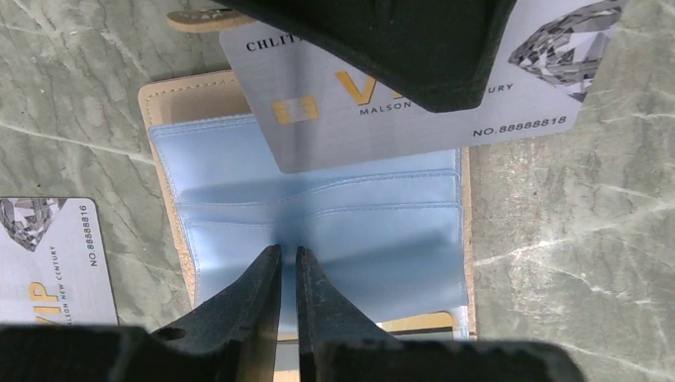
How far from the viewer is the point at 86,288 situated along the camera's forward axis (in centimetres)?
16.2

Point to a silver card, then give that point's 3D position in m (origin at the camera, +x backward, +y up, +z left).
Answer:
(324, 130), at (-0.118, 0.017, 0.004)

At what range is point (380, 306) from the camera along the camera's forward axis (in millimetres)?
150

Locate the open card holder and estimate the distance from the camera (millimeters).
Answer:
(314, 234), 147 millimeters

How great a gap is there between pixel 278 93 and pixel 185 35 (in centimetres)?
5.1

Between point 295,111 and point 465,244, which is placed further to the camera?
point 465,244

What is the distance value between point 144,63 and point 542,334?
170 mm

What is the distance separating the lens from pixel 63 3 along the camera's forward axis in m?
0.134

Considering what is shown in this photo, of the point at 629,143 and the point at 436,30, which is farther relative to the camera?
the point at 629,143

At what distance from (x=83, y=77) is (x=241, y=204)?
2.70 inches

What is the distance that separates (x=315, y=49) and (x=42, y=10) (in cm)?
10.2

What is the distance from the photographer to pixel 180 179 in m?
0.143

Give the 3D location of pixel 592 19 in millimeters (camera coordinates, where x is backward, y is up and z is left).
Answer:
(-97, 37, -55)

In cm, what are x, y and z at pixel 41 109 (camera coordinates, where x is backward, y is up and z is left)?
(-14.3, 2.9, 10.5)

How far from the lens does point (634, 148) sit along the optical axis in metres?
0.140

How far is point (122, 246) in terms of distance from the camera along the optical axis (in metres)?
0.157

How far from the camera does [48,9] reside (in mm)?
134

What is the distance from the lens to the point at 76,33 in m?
0.136
